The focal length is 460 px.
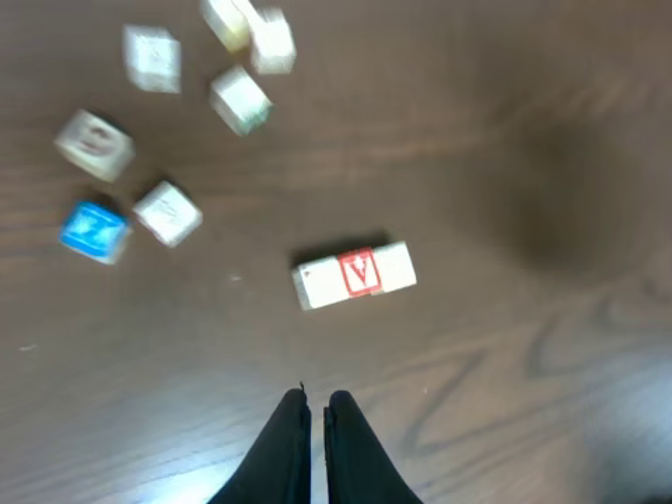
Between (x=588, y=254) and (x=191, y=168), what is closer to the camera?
(x=191, y=168)

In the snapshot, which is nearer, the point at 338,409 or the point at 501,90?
the point at 338,409

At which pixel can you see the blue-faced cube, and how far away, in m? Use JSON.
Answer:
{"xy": [91, 230], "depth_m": 0.298}

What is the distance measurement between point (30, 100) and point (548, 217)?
0.463 metres

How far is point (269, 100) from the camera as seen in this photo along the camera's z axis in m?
0.387

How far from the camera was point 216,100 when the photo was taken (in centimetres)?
35.5

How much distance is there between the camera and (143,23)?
14.38 inches

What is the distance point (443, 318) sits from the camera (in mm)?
400

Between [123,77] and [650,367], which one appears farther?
[650,367]

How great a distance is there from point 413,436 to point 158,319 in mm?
222

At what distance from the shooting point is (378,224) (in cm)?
39.7

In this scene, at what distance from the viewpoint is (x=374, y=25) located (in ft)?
1.426

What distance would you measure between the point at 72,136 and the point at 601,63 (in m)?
0.543

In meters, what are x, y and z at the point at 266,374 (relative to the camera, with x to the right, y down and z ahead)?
(-0.053, 0.094, 0.346)

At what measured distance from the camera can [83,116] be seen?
337 millimetres

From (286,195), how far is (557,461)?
33.6cm

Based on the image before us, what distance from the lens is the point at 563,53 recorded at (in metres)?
0.505

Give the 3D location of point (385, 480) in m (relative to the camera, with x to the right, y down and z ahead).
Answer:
(0.006, 0.030, 0.060)

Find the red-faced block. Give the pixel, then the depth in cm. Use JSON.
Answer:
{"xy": [359, 273], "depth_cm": 35.1}

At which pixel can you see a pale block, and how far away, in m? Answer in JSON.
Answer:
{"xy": [318, 284], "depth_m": 0.339}
